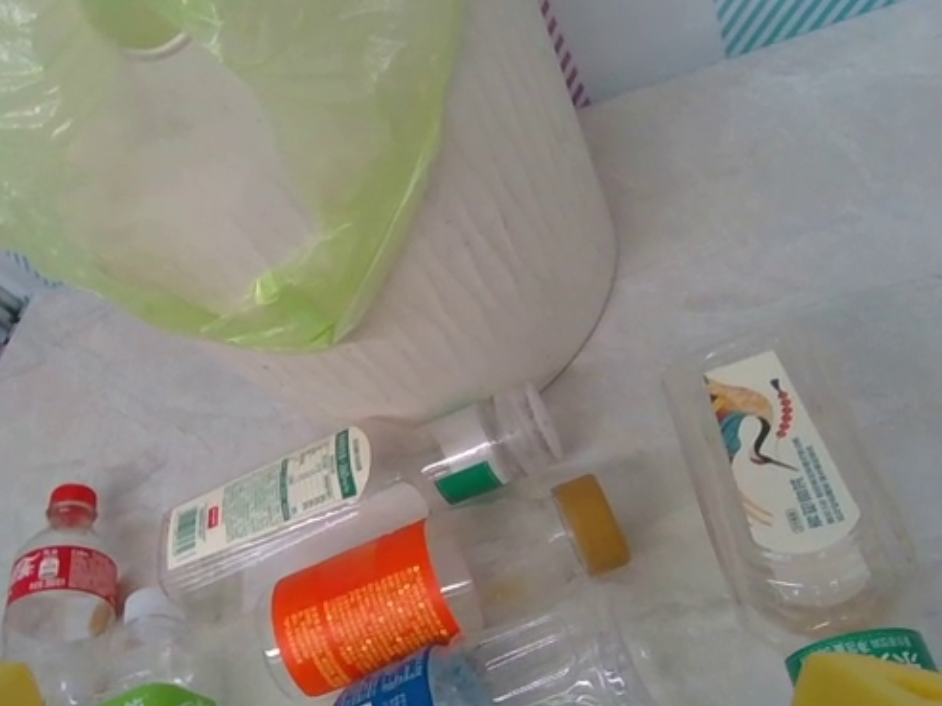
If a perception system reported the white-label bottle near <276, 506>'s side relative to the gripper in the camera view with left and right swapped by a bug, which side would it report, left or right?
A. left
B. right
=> B.
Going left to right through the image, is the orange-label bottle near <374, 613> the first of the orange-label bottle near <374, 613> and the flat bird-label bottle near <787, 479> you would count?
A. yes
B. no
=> A.
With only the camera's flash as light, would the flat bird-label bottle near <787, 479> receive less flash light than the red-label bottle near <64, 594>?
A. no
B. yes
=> A.
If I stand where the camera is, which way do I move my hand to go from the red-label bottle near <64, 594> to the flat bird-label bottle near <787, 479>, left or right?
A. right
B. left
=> A.
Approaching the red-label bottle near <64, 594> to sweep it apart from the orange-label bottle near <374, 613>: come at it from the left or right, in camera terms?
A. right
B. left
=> A.
